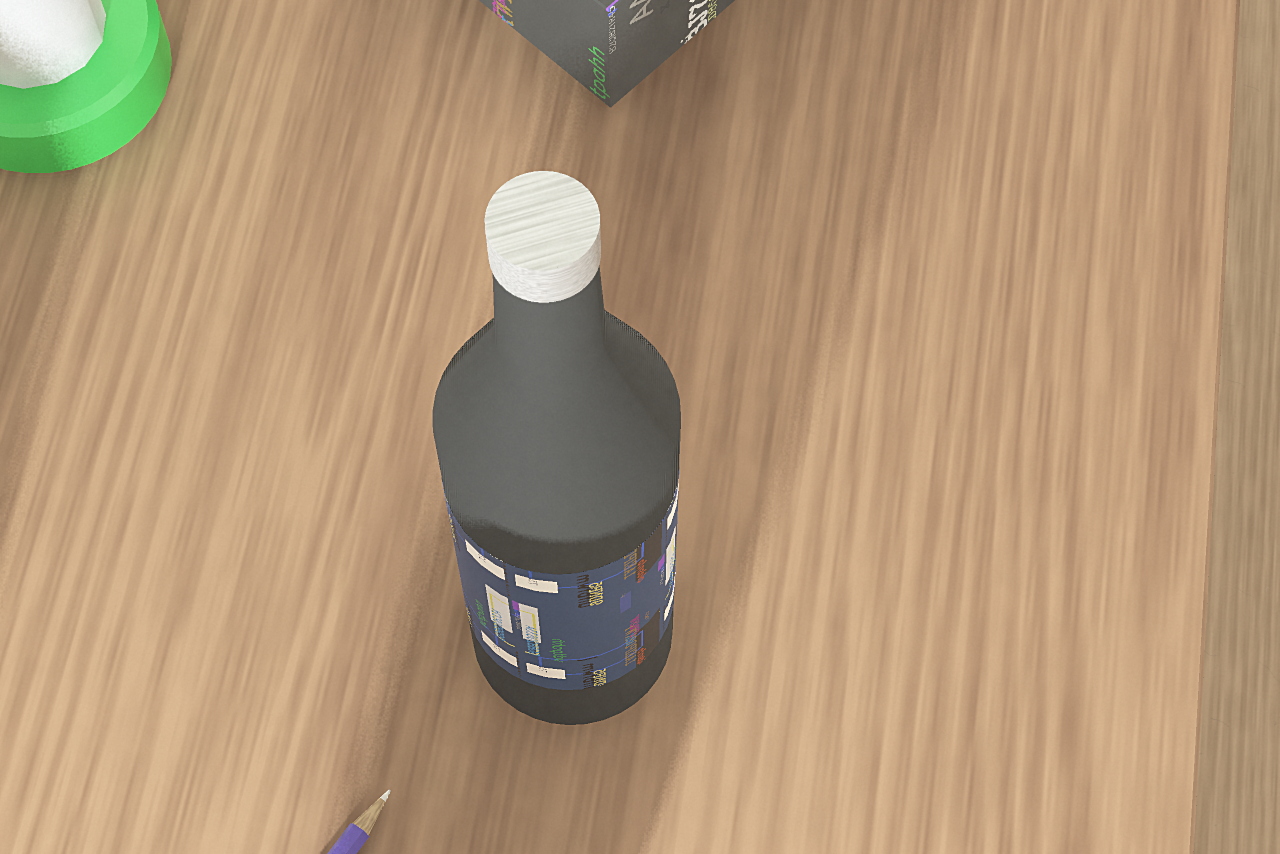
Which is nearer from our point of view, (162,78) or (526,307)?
(526,307)

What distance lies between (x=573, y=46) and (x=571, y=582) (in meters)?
0.311

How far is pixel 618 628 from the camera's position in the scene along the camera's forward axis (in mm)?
761

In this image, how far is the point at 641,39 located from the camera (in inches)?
36.85

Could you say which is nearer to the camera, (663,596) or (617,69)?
(663,596)

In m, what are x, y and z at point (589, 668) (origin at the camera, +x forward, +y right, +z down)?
(0.786, -0.018, 0.084)

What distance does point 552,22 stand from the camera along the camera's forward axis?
3.089 ft

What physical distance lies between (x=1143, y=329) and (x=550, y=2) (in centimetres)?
27.7

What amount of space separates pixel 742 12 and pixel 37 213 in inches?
12.26

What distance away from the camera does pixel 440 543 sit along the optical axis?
2.859 feet

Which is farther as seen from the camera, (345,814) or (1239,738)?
(1239,738)

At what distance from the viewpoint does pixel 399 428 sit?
35.15 inches

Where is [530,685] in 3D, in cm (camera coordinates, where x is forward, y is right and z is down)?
(80.7, -3.9, 9.2)

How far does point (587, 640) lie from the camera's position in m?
0.761

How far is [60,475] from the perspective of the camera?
2.900 feet

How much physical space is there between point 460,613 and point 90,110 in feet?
0.851

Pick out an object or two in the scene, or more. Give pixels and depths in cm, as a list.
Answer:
- bottle (560, 469): 65.7 cm

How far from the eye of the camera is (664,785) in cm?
83.0
